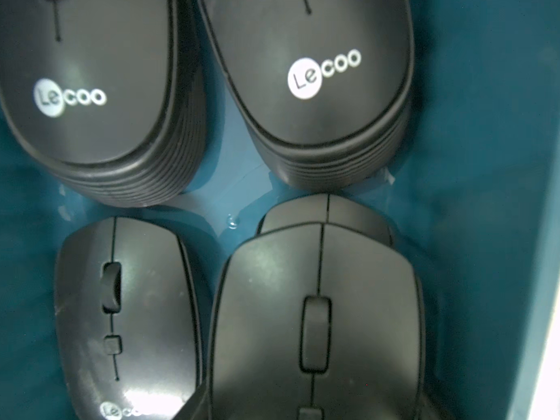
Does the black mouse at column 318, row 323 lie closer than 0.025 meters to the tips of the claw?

no

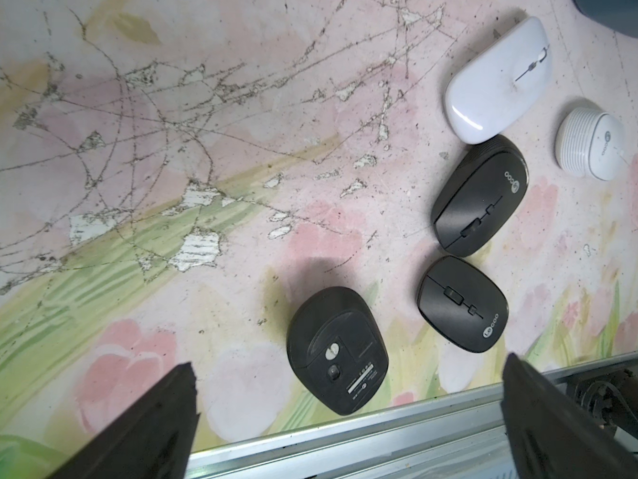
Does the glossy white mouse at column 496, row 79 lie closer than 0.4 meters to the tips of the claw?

yes

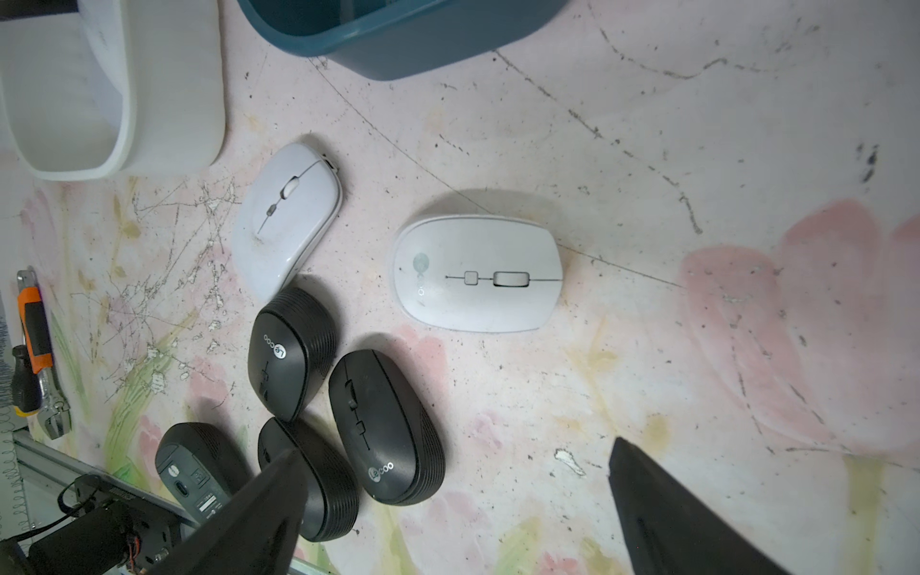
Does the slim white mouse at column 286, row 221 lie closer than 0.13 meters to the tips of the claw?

no

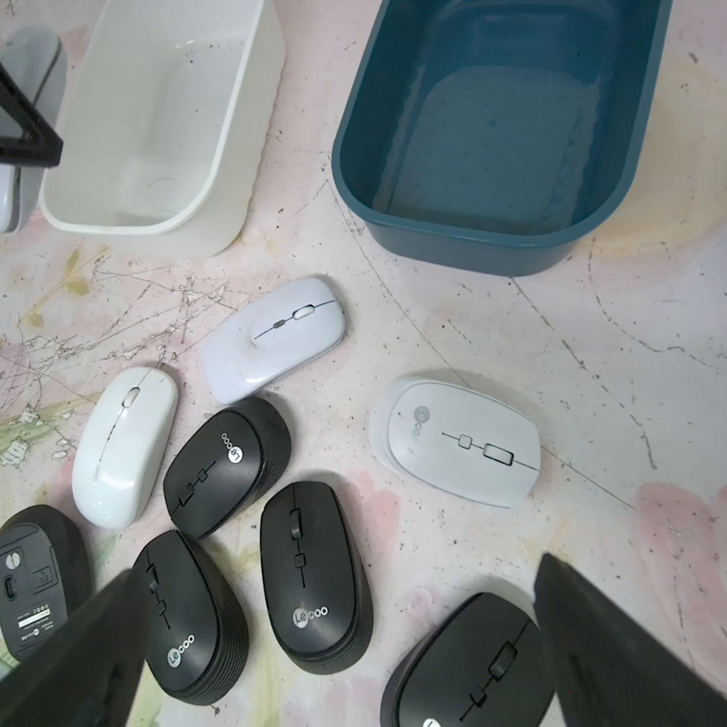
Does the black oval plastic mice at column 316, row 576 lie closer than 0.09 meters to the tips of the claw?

no

